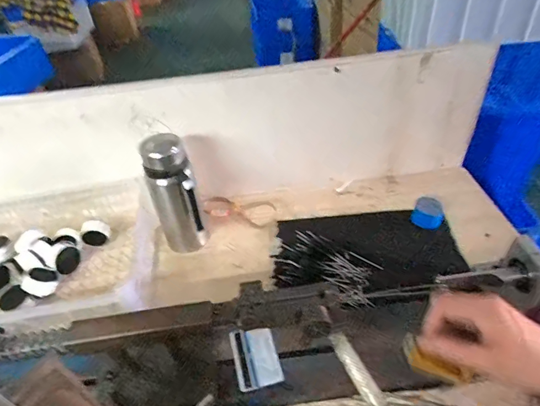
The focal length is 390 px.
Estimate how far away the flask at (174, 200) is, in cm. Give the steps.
Endpoints: (157, 133), (189, 252)
True size ≈ 21.3 cm
Size in the image = √((189 - 157)² + (252 - 133)²) = 123 px
Depth = focal length · true size / size in the image = 390 · 21.3 / 123 = 67.5 cm
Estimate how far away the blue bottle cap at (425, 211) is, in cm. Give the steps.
Endpoints: (410, 214), (444, 214)
True size ≈ 6.2 cm
Size in the image = 444 - 410 = 34 px
Depth = focal length · true size / size in the image = 390 · 6.2 / 34 = 71.1 cm
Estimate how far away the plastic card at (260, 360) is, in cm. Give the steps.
Endpoints: (250, 329), (262, 387)
True size ≈ 7.8 cm
Size in the image = √((262 - 250)² + (387 - 329)²) = 59 px
Depth = focal length · true size / size in the image = 390 · 7.8 / 59 = 51.6 cm
